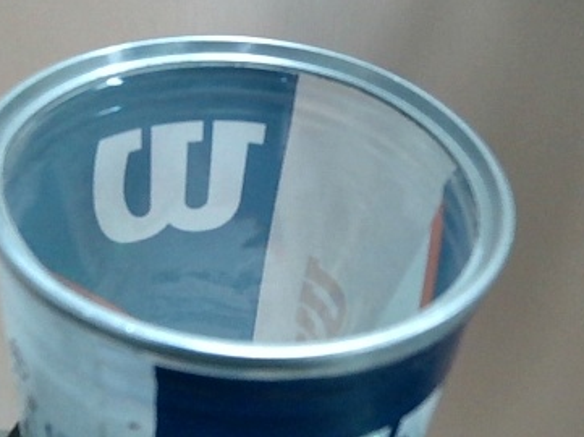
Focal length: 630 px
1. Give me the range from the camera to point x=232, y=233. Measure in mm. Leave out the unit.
151
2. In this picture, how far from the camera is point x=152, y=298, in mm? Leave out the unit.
153
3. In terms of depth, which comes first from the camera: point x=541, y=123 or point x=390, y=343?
point x=390, y=343
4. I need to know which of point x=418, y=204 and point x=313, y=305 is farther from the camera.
point x=313, y=305
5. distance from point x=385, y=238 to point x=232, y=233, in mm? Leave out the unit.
37
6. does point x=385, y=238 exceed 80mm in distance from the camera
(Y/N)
Y
